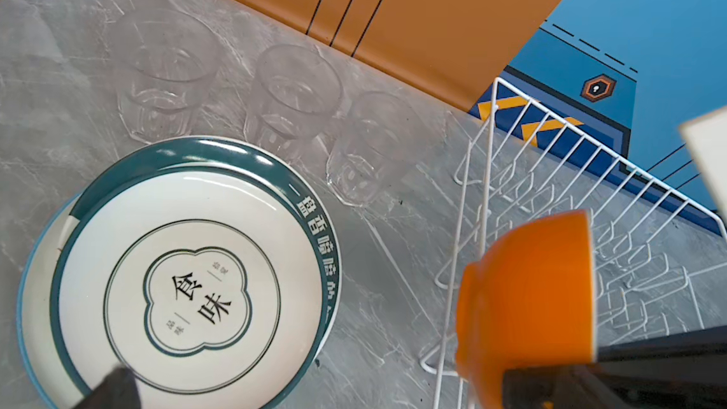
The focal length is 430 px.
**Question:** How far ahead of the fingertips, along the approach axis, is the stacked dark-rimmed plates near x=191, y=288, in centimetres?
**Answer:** 17.0

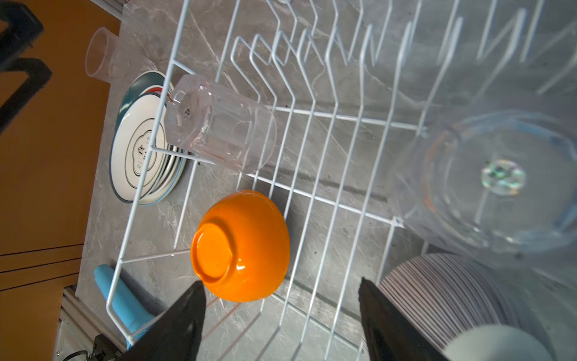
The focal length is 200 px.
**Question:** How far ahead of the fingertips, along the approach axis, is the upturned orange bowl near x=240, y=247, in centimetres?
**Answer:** 7.6

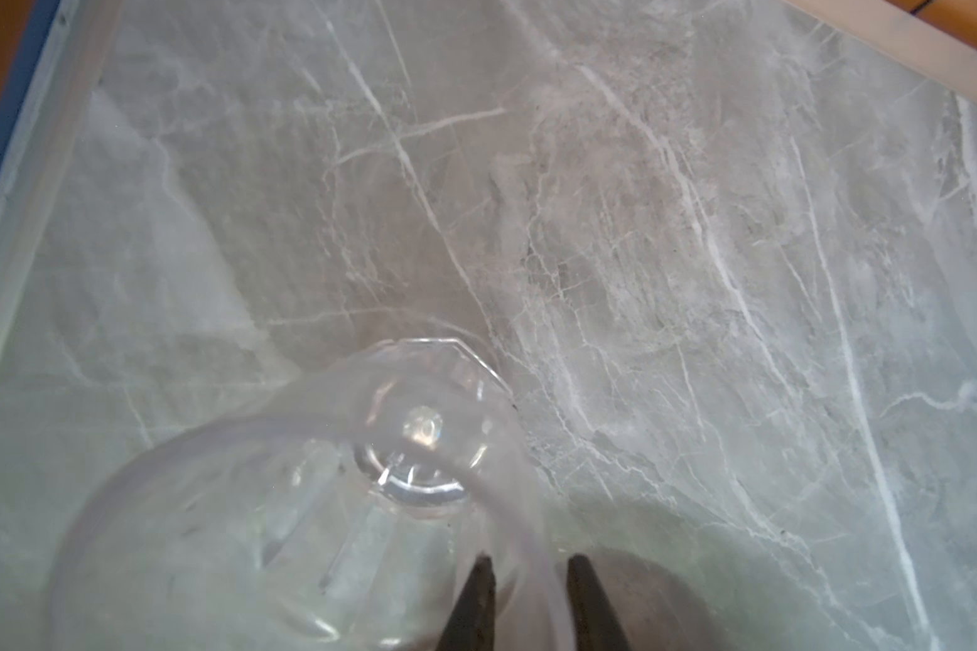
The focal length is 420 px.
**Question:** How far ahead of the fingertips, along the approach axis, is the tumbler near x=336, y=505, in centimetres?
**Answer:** 5.3

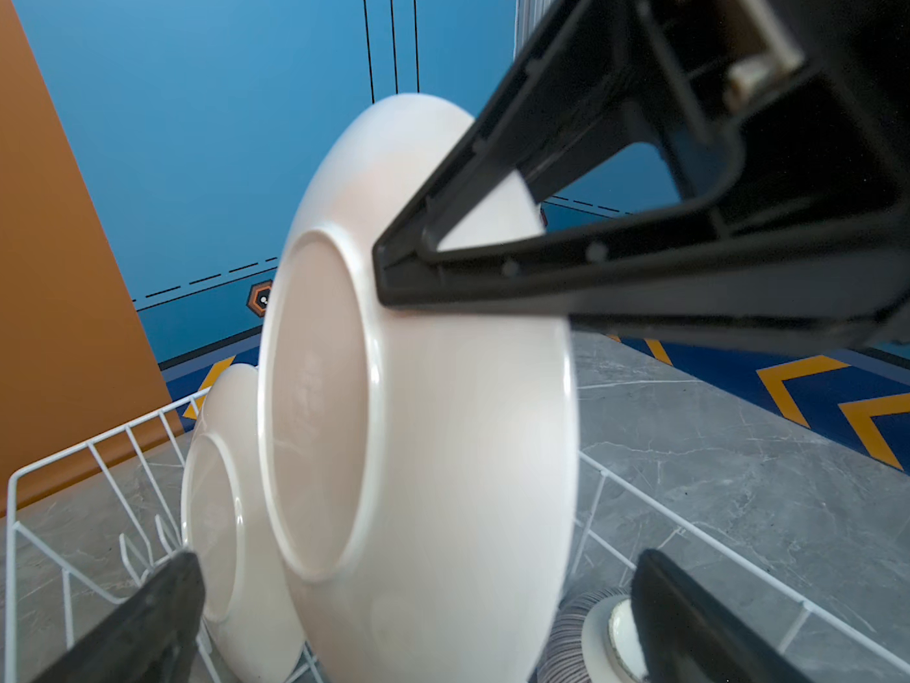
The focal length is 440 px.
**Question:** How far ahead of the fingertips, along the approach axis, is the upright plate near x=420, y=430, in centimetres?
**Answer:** 1.2

